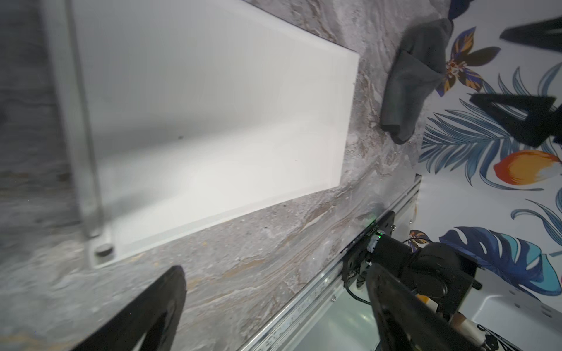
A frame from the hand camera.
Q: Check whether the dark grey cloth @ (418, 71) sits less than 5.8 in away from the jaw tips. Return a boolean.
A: false
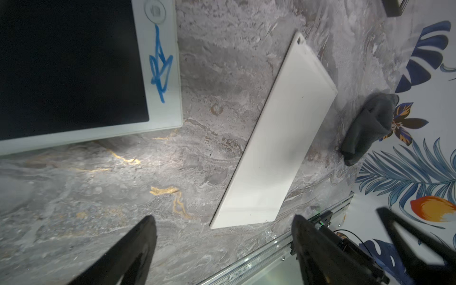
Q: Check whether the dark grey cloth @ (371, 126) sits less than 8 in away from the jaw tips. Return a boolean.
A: false
